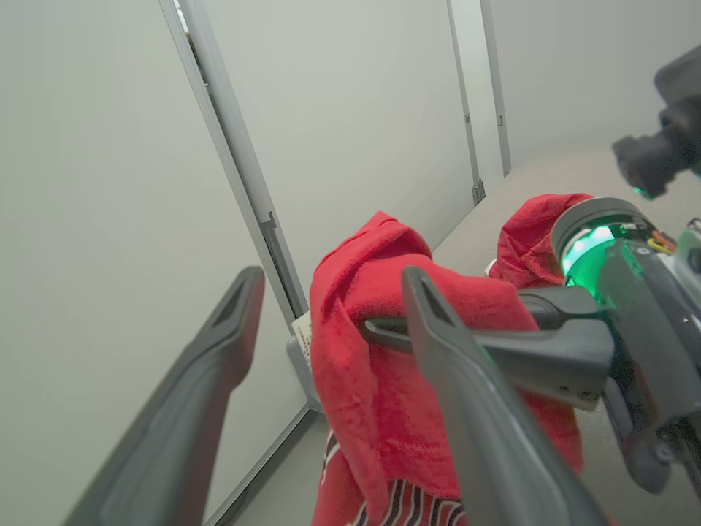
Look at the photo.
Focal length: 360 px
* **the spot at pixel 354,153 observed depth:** 897 mm
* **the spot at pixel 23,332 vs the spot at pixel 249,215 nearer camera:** The spot at pixel 23,332
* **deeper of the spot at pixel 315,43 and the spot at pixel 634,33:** The spot at pixel 634,33
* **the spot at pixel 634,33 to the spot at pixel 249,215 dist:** 1118 mm
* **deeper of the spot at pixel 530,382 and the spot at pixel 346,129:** The spot at pixel 346,129
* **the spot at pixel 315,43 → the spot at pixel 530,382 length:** 842 mm
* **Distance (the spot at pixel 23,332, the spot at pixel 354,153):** 730 mm
